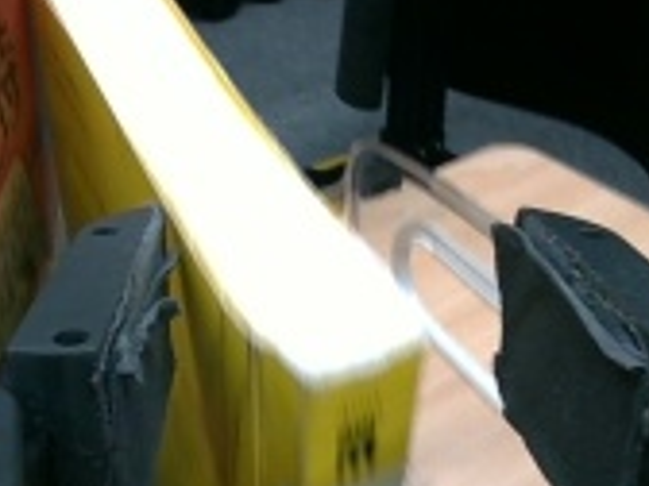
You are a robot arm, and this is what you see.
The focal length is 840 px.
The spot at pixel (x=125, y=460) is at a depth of 78 mm.
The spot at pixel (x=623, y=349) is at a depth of 82 mm.
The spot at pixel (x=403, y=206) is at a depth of 265 mm.
